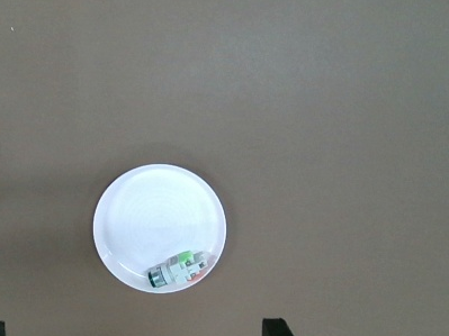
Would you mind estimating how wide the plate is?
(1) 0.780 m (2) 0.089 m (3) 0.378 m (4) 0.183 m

4

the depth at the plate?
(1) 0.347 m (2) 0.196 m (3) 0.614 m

3

